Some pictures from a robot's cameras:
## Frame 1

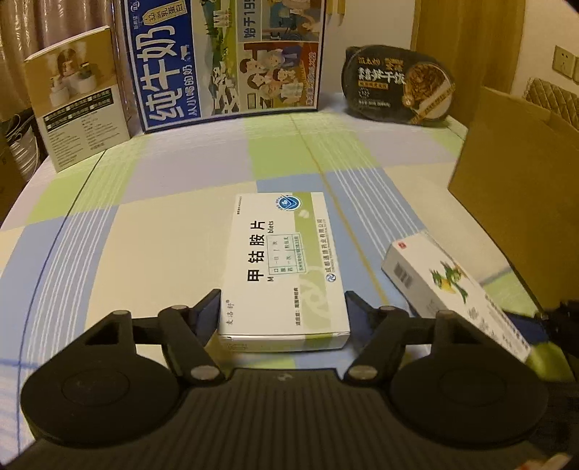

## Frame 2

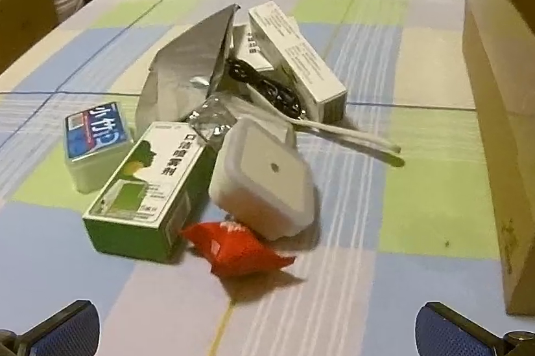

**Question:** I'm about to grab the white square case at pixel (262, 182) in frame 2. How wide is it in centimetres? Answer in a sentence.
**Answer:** From the image, the width of the white square case at pixel (262, 182) in frame 2 is estimated at 7.0 cm.

